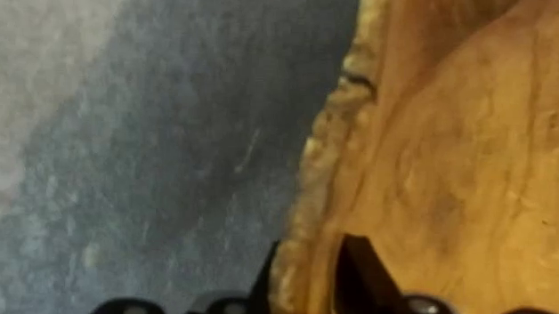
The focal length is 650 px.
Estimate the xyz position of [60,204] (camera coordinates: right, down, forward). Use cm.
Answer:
(-4.4, 0.9, 12.5)

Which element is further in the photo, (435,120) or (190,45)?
(435,120)

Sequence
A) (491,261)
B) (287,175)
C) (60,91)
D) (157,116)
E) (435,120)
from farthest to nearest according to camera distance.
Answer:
(491,261) > (435,120) > (287,175) > (157,116) > (60,91)

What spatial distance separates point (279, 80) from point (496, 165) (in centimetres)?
13.5

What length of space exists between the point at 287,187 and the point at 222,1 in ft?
0.22

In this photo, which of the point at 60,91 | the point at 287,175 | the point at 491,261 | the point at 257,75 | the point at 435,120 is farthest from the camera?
the point at 491,261

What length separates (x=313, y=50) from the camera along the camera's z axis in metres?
0.18

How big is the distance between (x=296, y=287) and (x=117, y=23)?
60mm

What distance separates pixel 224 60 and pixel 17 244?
2.45 inches

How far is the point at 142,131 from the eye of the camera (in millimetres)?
138

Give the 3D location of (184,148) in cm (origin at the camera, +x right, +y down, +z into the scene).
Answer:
(-2.2, -0.2, 15.1)

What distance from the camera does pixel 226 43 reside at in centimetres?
15.0

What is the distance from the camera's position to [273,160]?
0.18 metres

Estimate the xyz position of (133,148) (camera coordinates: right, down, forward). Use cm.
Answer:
(-3.1, -0.2, 13.7)

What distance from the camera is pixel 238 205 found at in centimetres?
17.6

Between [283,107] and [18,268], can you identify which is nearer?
[18,268]

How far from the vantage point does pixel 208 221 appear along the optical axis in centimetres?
16.8

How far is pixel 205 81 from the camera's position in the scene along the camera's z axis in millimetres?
148

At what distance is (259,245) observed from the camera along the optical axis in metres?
0.19

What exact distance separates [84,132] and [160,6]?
1.15 inches

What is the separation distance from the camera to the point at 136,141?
13.7 centimetres

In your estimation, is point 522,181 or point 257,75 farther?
point 522,181

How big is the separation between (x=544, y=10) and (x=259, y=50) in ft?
0.46
